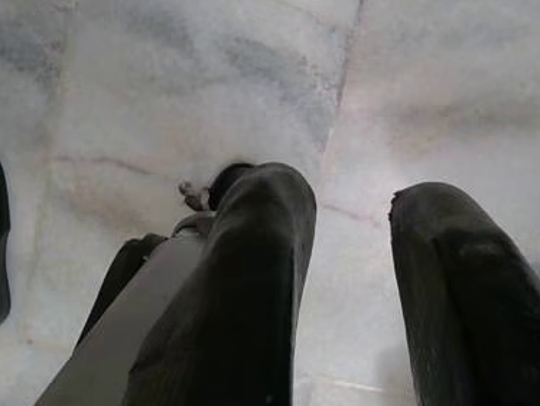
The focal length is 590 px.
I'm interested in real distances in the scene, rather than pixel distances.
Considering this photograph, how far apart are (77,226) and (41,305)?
9.6 centimetres

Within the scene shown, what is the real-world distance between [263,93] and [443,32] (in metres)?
0.207

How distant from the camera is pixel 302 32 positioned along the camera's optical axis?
0.613 m

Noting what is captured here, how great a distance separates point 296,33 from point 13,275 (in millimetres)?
398

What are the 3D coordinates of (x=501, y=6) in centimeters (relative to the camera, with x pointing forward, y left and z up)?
(61.0, -25.3, 21.5)

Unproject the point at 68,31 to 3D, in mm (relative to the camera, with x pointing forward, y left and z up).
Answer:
(611, 209, 179)

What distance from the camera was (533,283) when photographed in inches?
2.65

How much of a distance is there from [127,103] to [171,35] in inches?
3.35

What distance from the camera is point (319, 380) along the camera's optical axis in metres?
0.667

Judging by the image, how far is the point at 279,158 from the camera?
2.065 ft

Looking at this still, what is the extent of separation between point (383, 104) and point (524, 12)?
0.616 feet

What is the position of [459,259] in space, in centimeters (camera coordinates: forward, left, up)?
(7.0, -2.3, -0.7)

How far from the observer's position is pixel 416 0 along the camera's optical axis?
60.7 centimetres

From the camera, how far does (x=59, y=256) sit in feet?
2.122

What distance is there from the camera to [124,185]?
634mm

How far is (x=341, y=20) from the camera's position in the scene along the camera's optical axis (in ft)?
2.003

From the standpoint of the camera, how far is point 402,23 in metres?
0.611

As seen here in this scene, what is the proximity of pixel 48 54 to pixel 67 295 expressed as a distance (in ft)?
0.845
